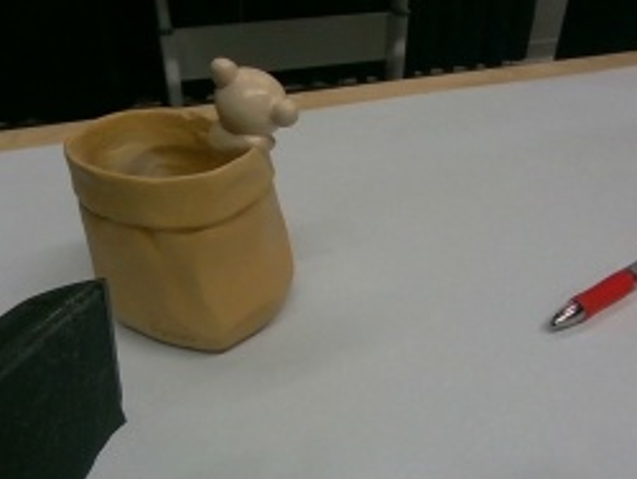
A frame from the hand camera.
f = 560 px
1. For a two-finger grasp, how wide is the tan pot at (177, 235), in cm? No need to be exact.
8 centimeters.
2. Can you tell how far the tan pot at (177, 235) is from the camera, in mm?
196 millimeters.
